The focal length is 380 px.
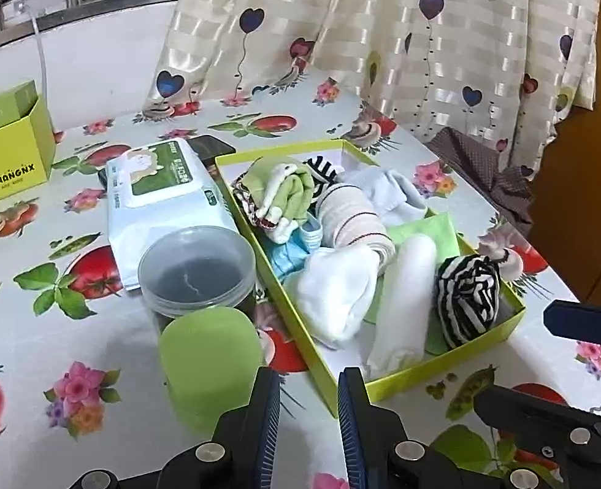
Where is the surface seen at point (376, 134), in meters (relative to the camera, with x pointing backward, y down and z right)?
(-0.478, -0.146, 0.100)

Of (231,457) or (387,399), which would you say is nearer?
(231,457)

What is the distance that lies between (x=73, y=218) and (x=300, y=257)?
25.7 cm

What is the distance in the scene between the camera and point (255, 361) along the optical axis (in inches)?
6.47

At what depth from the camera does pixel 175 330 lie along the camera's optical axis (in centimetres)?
17.3

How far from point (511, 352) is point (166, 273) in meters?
0.245

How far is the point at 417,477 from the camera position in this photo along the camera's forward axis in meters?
0.064

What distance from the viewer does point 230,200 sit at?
12.73 inches

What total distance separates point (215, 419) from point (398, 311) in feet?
0.408

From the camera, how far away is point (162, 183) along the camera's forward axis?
275mm

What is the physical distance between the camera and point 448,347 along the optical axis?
0.768 ft

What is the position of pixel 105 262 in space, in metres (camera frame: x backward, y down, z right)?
(-0.298, 0.012, -0.170)

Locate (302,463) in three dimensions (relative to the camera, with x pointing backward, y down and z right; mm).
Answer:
(-179, 118, 1)

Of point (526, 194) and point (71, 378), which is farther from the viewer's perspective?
point (526, 194)

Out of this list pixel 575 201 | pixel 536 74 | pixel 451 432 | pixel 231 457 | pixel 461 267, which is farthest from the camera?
pixel 575 201

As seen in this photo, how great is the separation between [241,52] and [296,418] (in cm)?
56.8

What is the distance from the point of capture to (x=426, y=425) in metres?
0.198

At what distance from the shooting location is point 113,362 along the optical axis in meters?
0.221

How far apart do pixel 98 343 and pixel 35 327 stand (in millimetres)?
65

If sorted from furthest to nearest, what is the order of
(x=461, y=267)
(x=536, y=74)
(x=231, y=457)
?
1. (x=536, y=74)
2. (x=461, y=267)
3. (x=231, y=457)

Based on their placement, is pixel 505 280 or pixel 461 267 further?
pixel 505 280

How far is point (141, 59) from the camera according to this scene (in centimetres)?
54.1

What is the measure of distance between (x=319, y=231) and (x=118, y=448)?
0.193m
